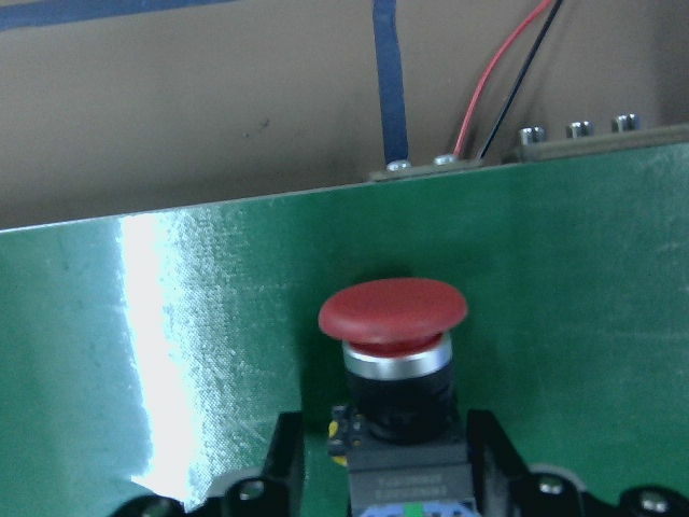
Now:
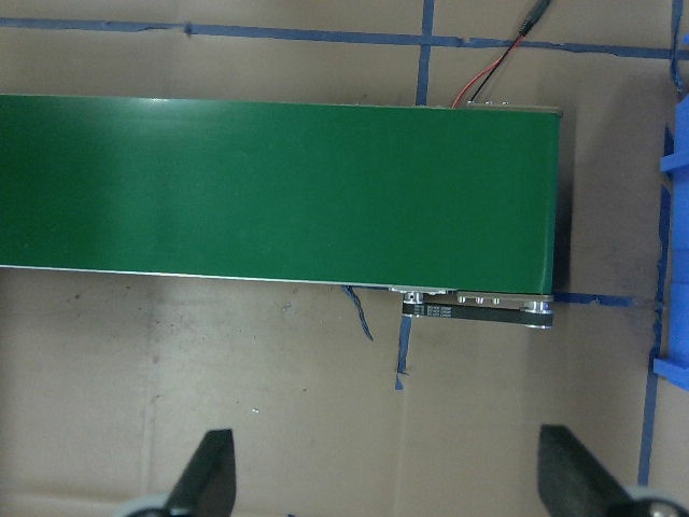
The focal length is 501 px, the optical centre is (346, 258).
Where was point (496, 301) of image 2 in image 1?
out of view
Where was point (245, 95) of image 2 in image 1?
[7, 165]
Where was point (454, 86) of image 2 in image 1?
[463, 67]
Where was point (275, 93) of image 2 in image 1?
[68, 150]
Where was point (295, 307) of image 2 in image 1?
out of view
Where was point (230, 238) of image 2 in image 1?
out of view
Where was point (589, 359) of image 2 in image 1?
out of view
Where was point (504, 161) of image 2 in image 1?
[646, 283]
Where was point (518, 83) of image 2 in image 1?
[607, 35]
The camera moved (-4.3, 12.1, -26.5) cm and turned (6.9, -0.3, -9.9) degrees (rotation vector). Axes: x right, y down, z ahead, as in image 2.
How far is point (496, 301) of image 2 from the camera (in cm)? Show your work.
Same point in image 1: out of view, so can't triangulate
Estimated depth: about 41.0 cm
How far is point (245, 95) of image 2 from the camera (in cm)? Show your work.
Same point in image 1: (7, 165)
Lens distortion: small
Without the rotation = (7, 165) rotated by (-6.9, 0.3, 9.9) degrees = (33, 171)
Parallax in x = 33 - 245 = -212 px
Pixels from centre = 33 - 346 = -313 px
Depth = (focal length * move right - pixels from centre * move ahead) / parallax = (501 * (-4.3) - (-313) * (-26.5)) / (-212) = (-2154.3 - 8294.5) / (-212) = -10448.8 / (-212) = 49.3 cm
